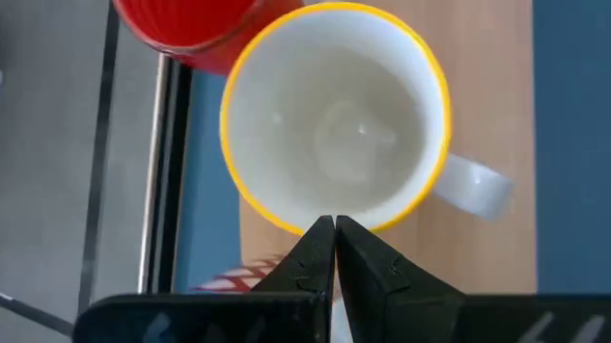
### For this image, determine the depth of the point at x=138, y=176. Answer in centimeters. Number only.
129.5

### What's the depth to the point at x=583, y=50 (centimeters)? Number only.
20.7

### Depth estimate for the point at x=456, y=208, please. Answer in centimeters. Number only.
19.6

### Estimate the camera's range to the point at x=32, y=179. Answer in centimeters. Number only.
149.7

